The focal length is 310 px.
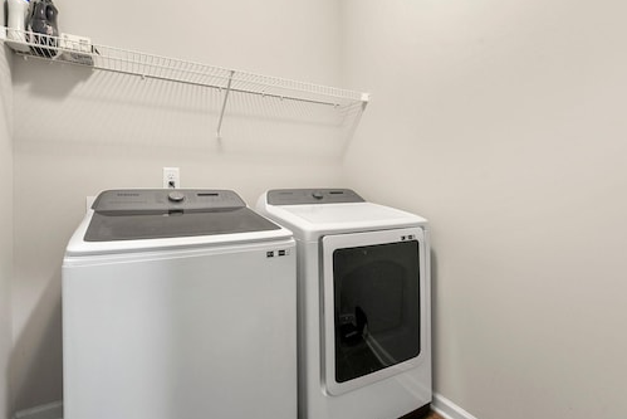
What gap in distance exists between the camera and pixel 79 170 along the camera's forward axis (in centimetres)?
144

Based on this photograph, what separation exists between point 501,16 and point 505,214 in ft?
2.59

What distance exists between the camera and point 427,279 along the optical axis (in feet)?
4.79

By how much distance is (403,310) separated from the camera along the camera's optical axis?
1420mm

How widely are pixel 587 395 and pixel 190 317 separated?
4.30 ft

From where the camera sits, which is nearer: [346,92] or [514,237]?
[514,237]

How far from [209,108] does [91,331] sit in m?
1.24

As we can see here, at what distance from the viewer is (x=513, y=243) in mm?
1223

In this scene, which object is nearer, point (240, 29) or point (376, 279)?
point (376, 279)

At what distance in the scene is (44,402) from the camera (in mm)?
1455

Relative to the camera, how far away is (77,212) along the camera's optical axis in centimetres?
145

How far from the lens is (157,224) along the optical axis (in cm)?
111

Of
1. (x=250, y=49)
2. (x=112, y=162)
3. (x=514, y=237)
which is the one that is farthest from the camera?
(x=250, y=49)

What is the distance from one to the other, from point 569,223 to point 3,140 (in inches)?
83.9

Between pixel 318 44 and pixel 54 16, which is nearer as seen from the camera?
pixel 54 16

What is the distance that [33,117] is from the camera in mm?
1348

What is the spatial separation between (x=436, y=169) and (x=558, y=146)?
51 cm

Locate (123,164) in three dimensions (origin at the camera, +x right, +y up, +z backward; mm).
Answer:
(-953, 232, -1533)

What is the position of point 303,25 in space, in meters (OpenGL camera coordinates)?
(-0.07, 1.23, -1.99)

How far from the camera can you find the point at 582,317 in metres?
1.05

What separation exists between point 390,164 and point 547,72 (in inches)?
32.8

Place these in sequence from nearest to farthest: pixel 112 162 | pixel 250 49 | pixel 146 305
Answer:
pixel 146 305 < pixel 112 162 < pixel 250 49

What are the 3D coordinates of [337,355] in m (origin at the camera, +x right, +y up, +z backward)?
(0.09, -0.57, -1.24)
